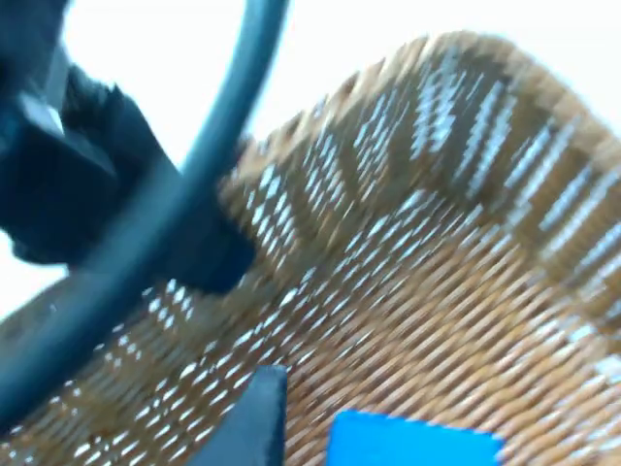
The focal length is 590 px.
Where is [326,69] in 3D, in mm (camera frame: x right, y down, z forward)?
(12, -131, 431)

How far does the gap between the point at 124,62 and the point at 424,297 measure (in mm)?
286

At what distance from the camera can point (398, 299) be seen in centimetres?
29.9

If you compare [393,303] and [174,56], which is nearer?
[393,303]

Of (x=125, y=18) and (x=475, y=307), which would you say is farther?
(x=125, y=18)

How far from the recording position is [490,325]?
291 mm

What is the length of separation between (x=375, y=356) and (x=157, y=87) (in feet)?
0.851

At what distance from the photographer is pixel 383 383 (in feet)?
0.917

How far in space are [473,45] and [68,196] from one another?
0.571 ft

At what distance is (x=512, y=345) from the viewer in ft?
0.939

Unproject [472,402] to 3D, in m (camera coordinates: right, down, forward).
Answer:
(0.075, 0.071, 0.275)

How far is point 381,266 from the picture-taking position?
12.11 inches

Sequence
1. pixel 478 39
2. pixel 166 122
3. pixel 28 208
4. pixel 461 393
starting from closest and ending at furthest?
pixel 28 208, pixel 478 39, pixel 461 393, pixel 166 122

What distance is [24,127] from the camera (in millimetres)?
111

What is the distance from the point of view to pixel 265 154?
22.6 cm

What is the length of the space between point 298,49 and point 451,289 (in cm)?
23.3

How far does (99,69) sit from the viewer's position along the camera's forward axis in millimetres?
433
